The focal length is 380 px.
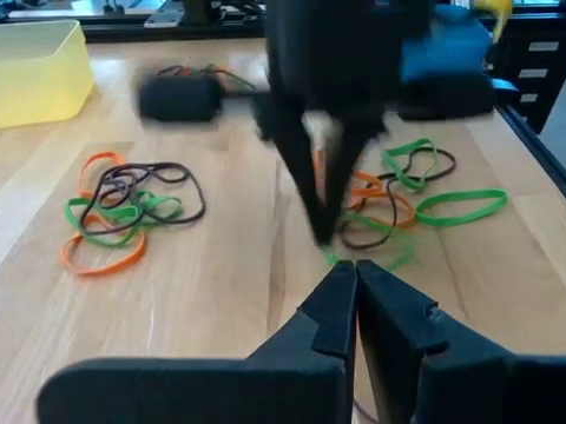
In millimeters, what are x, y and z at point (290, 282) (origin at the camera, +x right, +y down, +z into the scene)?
(5, 45, 247)

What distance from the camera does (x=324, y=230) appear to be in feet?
0.747

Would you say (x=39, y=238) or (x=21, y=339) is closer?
(x=21, y=339)

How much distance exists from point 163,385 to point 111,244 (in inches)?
10.60

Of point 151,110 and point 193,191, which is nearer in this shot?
point 151,110

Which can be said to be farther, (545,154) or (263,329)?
(545,154)

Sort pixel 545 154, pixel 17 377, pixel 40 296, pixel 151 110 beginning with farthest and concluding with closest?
pixel 545 154
pixel 40 296
pixel 17 377
pixel 151 110

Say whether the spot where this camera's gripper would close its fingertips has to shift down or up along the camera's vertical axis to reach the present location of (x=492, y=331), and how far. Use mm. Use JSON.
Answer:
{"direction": "down", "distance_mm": 49}

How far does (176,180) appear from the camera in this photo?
33.3 cm

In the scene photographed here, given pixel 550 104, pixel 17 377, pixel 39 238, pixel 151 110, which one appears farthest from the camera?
pixel 550 104

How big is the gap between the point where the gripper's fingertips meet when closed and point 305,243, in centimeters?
16.4

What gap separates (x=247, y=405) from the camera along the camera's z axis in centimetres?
3.6

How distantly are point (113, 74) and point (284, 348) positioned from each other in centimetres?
53.6

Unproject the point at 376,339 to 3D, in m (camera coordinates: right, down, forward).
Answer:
(0.020, 0.027, 0.078)

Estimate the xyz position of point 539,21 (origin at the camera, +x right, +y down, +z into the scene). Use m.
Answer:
(0.381, -0.283, 0.533)

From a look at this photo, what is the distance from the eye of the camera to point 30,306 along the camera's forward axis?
9.82 inches

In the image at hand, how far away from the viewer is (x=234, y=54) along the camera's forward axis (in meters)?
0.543

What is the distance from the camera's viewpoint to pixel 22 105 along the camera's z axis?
0.410 metres

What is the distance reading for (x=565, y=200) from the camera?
28.5 cm

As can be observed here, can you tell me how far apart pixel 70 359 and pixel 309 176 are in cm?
16.8

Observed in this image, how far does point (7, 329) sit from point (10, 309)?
0.015m

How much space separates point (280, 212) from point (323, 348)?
0.239 meters

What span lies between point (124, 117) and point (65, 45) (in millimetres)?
89

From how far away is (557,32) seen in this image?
54.3 cm

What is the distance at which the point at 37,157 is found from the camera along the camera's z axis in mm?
377

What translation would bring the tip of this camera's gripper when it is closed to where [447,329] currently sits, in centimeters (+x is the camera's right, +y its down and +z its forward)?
(0.8, 0.0, -4.5)

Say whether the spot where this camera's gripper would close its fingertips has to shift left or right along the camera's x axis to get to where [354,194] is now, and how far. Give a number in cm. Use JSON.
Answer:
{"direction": "right", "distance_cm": 3.8}
